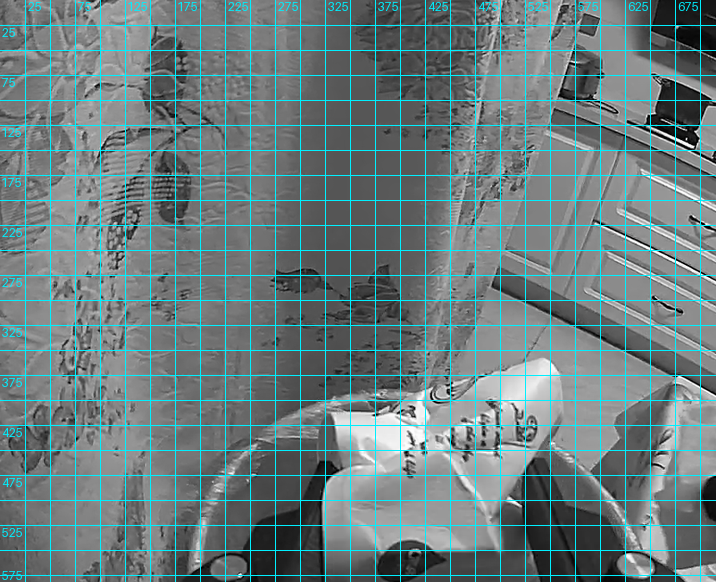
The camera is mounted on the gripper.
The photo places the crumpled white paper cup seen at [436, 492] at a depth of 9.8 cm.
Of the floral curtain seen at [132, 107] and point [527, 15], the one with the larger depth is point [527, 15].
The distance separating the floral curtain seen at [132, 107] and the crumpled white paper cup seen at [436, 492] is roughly 14.8 cm.
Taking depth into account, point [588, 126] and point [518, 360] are 83.1 cm apart.
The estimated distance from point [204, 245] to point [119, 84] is 8.9 cm.
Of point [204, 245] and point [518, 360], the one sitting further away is point [518, 360].
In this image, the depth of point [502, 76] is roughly 36.3 cm.
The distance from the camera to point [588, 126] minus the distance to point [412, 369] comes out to 111.5 cm.
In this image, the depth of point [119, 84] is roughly 13.3 cm.
